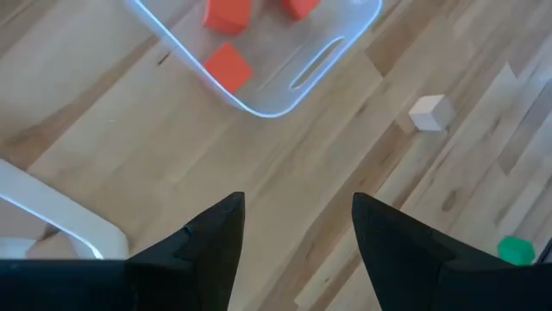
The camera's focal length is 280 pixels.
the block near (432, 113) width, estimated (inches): 2.0
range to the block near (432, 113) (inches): 12.1
